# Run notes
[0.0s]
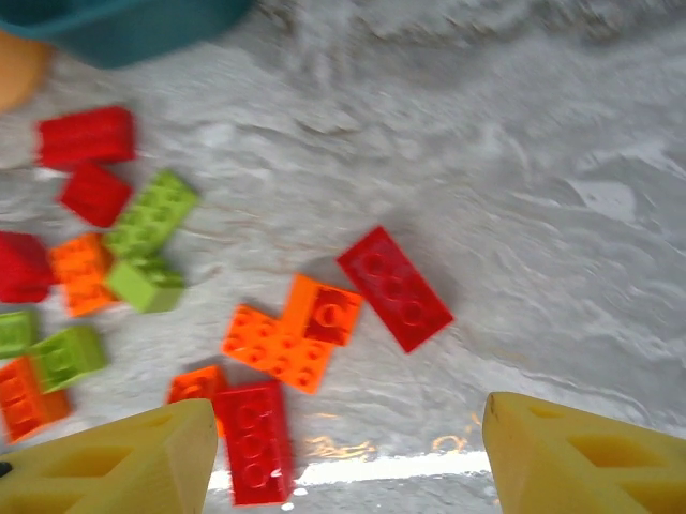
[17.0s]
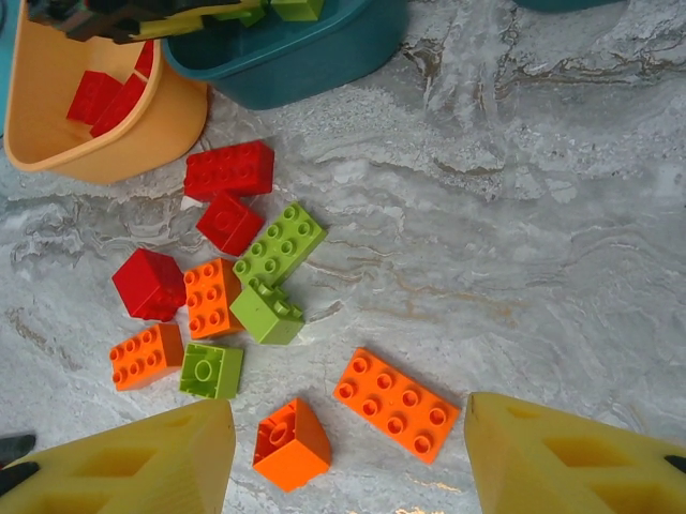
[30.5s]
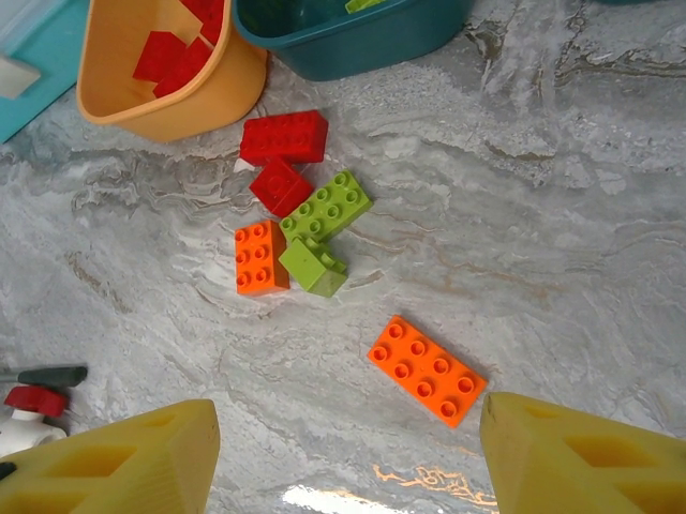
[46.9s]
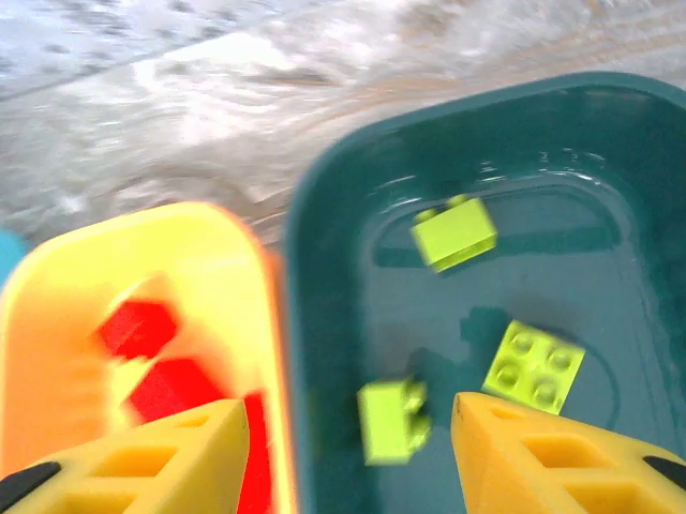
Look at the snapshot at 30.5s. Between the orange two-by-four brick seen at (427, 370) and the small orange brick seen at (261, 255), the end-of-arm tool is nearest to the orange two-by-four brick.
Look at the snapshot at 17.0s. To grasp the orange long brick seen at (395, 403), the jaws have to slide right.
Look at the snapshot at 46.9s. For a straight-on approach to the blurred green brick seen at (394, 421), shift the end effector 2 centimeters to the right and 7 centimeters down.
